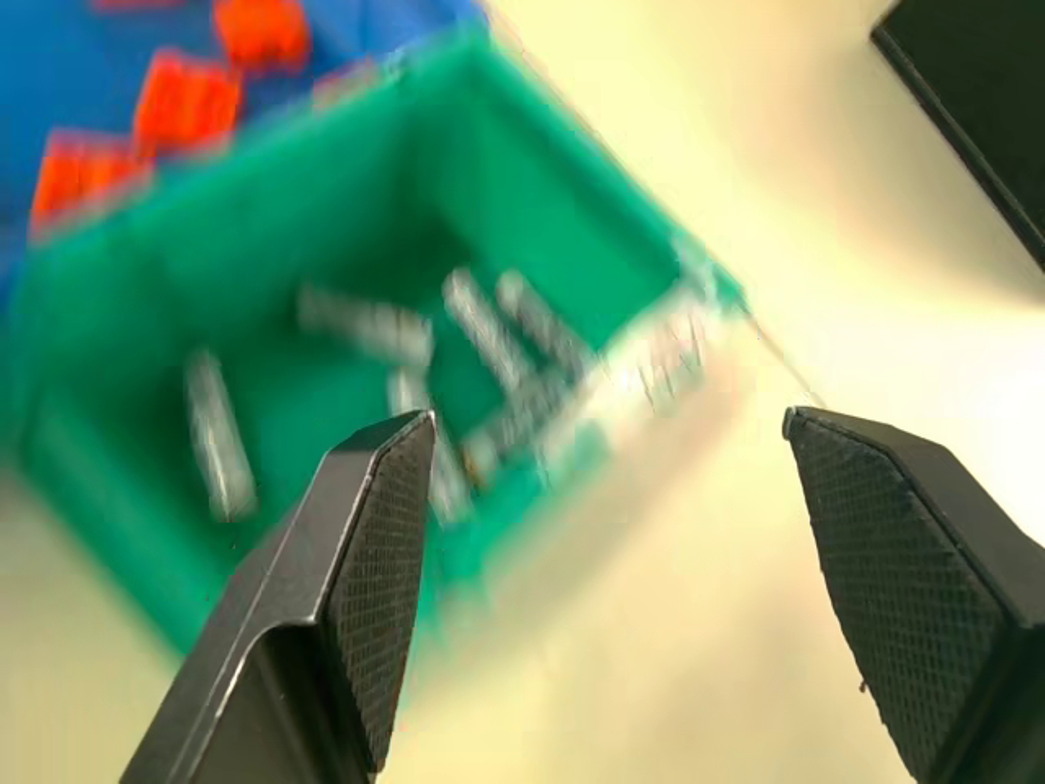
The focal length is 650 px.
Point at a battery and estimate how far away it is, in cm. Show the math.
Pixel: (213, 423)
Edges: (193, 355), (238, 515)
Span in pixels = √((238 - 193)² + (515 - 355)²) = 166 px
True span ≈ 5.6 cm
Distance from the camera = focal length × true span / span in pixels = 650 × 5.6 / 166 = 21.9 cm
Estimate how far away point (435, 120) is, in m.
0.219
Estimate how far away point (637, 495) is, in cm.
23.7
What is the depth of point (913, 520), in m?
0.068
